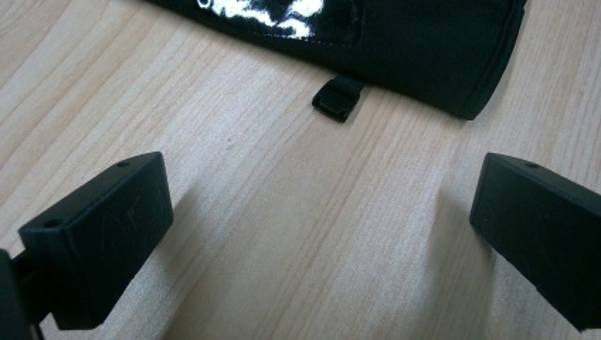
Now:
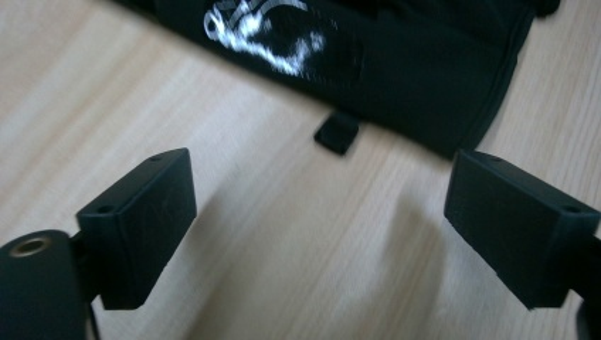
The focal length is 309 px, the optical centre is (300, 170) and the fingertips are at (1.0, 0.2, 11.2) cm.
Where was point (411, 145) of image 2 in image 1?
[416, 105]
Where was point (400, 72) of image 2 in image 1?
[402, 32]
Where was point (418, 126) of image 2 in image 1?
[423, 87]
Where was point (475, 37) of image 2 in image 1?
out of view
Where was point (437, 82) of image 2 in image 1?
[440, 42]
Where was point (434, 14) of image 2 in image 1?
out of view
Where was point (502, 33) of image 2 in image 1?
out of view
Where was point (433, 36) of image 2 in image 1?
out of view
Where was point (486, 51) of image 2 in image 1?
[491, 2]
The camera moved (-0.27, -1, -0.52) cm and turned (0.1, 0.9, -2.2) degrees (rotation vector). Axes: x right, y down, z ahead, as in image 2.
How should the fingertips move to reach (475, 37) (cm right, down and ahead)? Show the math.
In image 1: out of view, so can't triangulate
Estimated depth ≈ 12.9 cm
Right of the camera = (x - centre x) × depth / focal length = (475 - 300) × 12.9 / 309 = 7.3 cm
Down from the camera = (y - centre y) × depth / focal length = (37 - 170) × 12.9 / 309 = -5.6 cm
From the fingertips = (right, down, depth) - fingertips = (7.3, -5.6, 12.9) - (1.0, 0.2, 11.2) = (6.3, -5.8, 1.7) cm
Between the fingers? no
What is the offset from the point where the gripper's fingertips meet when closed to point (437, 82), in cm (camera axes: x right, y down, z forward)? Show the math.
In image 1: (440, 42)
Lens distortion: small
With the camera's turn undone = (440, 42) rotated by (-0.1, -0.9, 2.2) degrees = (439, 49)
Disparity in y = 49 - 82 = -33 px
Pixels from centre = 49 - 170 = -121 px
Depth = (focal length × move down - pixels from centre × move ahead) / disparity = (309 × (-1) - (-121) × (-0.52)) / (-33) = (-309 - 62.92) / (-33) = -371.92 / (-33) = 11.3 cm
Right of the camera = (x - centre x) × depth / focal length = (437 - 300) × 11.3 / 309 = 5.0 cm
Down from the camera = (y - centre y) × depth / focal length = (82 - 170) × 11.3 / 309 = -3.2 cm
From the fingertips = (right, down, depth) - fingertips = (5.0, -3.2, 11.3) - (1.0, 0.2, 11.2) = (4.0, -3.4, 0.1) cm
Between the fingers? no
